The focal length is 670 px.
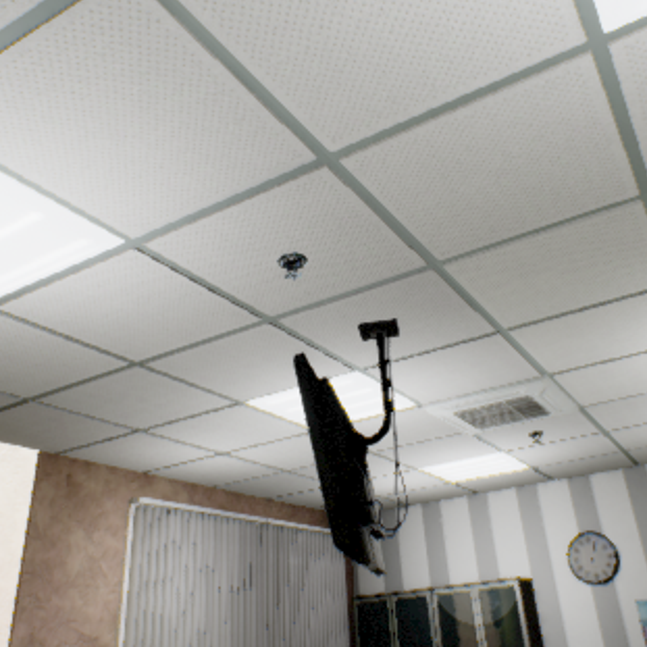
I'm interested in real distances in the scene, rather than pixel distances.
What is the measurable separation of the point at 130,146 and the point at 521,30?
1.38 m

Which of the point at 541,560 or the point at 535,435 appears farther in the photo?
the point at 541,560

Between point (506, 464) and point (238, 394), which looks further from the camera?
point (506, 464)

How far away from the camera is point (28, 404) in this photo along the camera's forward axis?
4.73 metres

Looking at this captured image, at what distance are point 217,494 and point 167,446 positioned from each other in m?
1.84

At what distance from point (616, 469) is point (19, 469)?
21.2 ft

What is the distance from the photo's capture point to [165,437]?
569 cm

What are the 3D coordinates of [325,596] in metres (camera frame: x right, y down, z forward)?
(0.05, 3.36, 8.59)

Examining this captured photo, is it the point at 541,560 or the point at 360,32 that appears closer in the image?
the point at 360,32

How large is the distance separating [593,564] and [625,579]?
1.15 feet

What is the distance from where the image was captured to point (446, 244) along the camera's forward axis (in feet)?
10.1

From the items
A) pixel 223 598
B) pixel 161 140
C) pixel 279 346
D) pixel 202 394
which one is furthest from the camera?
pixel 223 598

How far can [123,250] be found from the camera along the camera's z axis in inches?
119

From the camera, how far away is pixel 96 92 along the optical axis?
83.3 inches

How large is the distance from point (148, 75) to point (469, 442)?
511cm

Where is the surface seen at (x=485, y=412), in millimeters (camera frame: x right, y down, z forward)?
(1315, 700, 5362)

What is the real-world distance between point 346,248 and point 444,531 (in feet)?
22.4

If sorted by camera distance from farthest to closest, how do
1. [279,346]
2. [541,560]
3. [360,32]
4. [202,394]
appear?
1. [541,560]
2. [202,394]
3. [279,346]
4. [360,32]

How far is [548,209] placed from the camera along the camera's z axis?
284 centimetres

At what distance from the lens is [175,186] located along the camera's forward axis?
258 centimetres

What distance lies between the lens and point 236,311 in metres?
3.59

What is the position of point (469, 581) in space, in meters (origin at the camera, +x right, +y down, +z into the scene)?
(1.86, 3.22, 8.58)

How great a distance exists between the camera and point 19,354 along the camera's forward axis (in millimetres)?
3957
